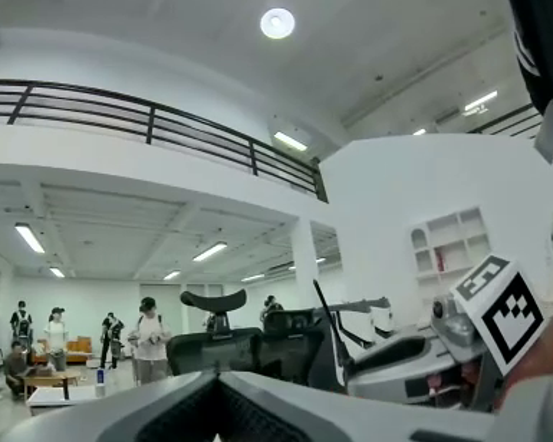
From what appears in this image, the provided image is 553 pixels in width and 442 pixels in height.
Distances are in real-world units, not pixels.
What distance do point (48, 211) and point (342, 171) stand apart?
469.1 cm

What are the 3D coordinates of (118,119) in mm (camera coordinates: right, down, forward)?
(-1671, -1251, 1990)

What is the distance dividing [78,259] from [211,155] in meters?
3.98

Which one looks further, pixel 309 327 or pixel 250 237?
pixel 250 237

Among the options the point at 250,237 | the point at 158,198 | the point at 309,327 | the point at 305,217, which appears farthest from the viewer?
the point at 250,237

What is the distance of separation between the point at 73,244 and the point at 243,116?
401.6 centimetres

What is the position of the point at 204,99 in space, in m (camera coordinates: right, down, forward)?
(-1.059, -2.041, 3.323)

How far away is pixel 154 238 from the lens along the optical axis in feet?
11.64

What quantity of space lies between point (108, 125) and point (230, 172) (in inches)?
59.63

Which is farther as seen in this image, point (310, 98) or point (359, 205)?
point (310, 98)

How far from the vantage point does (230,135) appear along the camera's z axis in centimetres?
332.7

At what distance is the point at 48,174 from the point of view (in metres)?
1.31

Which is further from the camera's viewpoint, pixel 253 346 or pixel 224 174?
pixel 224 174

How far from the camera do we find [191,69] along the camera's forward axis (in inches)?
125.65

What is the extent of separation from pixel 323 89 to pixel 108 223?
5.44 m

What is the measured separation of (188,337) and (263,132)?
395.8 cm

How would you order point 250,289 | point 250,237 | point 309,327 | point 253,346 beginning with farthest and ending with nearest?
1. point 250,289
2. point 250,237
3. point 309,327
4. point 253,346

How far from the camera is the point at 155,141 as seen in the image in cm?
232.9

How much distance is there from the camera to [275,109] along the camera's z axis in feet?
14.58

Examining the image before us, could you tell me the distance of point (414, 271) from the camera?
2.77 metres

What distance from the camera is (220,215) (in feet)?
10.99

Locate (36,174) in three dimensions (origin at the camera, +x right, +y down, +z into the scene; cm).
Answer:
(-209.8, -58.2, 124.0)

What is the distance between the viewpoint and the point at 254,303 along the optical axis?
277.82 inches
